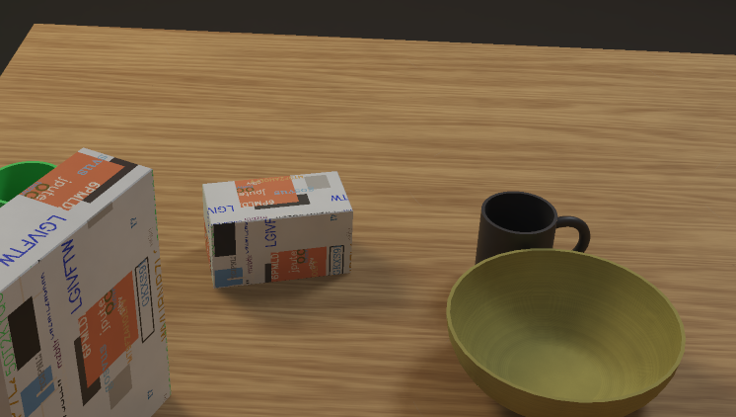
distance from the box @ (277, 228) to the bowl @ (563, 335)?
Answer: 26.6 cm
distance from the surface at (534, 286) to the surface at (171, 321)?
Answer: 31.8 cm
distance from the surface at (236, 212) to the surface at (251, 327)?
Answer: 10.2 cm
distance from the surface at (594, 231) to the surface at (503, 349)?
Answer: 21.7 cm
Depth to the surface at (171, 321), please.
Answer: 95.8 cm
